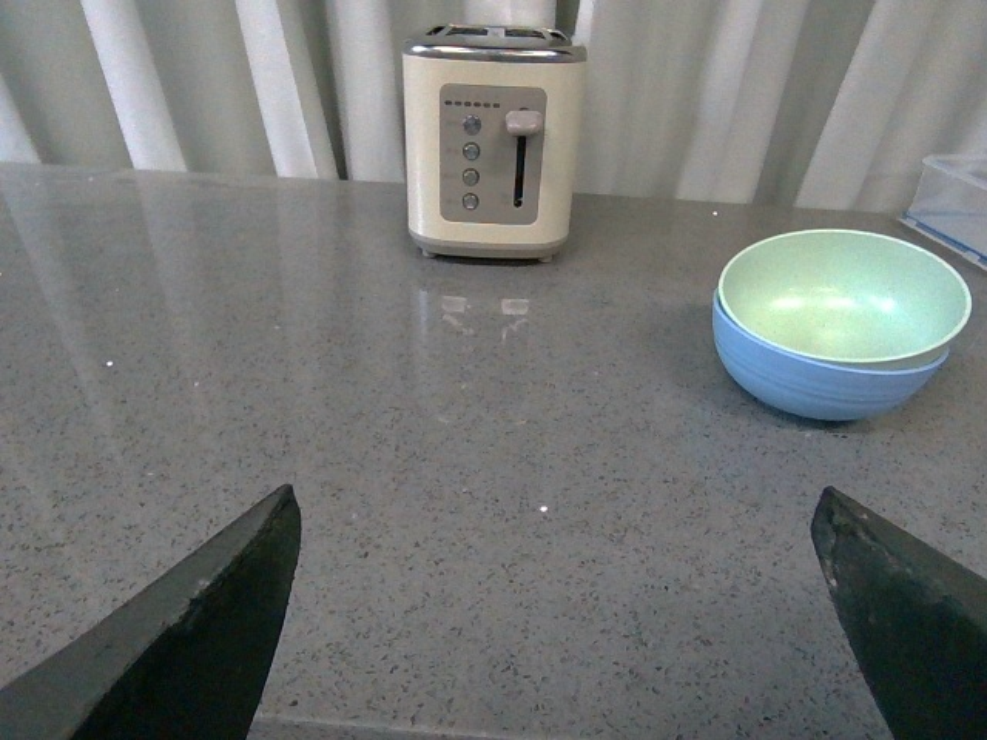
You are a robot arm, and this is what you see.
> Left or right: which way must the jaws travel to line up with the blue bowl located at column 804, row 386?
That's right.
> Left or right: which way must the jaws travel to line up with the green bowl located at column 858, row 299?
That's right.
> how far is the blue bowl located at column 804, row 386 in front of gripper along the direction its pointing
The blue bowl located at column 804, row 386: 8.5 inches.
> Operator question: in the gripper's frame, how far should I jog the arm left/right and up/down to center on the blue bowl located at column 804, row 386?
In the gripper frame, pointing the fingers straight at the blue bowl located at column 804, row 386 calls for a shift of 6.5 inches to the right and 4.1 inches down.
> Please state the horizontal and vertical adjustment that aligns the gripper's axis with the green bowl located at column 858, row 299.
Move the gripper 9.3 inches to the right and 3.5 inches down.
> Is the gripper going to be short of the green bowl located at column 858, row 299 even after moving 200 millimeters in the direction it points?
yes
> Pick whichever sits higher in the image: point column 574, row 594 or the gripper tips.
In the image, the gripper tips appear higher than point column 574, row 594.
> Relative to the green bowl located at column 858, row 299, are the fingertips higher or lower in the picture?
The fingertips are lower in the picture.
